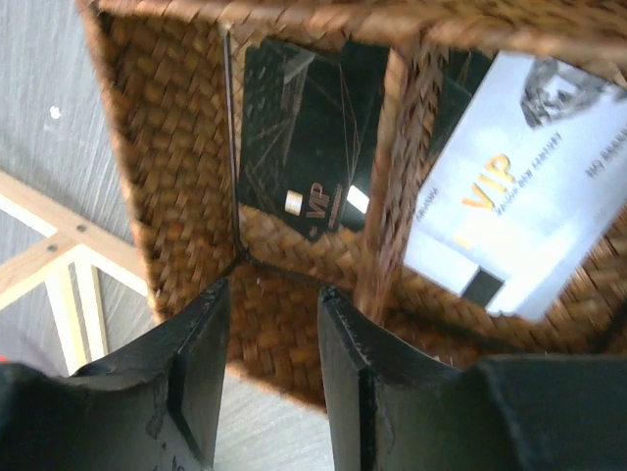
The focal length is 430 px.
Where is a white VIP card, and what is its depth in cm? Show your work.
Pixel: (527, 177)
Endpoints: (467, 298), (594, 76)
Size in pixels = sqrt((594 - 467)**2 + (298 - 76)**2) = 256 px
Physical size ~ 10.7 cm
Distance from the camera = focal length * physical size / size in pixels = 430 * 10.7 / 256 = 18.0 cm
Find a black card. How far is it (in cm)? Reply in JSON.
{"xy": [301, 137], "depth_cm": 20.2}
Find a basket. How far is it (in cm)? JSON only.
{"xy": [165, 147], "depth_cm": 17.7}
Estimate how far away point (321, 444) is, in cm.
34.9
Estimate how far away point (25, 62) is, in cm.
27.5
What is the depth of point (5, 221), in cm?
41.0
